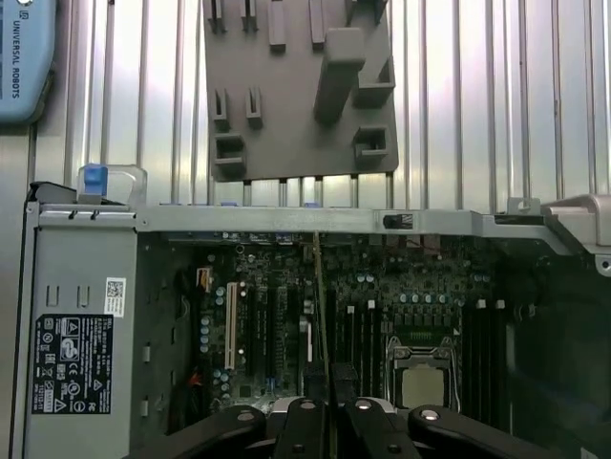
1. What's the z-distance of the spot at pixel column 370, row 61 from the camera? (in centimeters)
about 42cm
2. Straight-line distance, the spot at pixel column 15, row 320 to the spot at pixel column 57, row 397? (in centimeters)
about 22cm
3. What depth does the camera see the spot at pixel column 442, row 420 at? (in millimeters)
about 104mm
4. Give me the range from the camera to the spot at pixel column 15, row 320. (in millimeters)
about 398mm
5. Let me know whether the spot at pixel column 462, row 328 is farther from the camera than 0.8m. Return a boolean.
false
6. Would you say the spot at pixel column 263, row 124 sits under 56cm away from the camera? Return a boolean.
true
